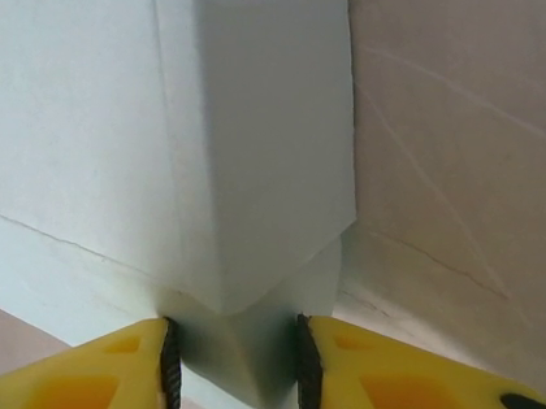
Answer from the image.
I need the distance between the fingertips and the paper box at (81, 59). 6 cm.
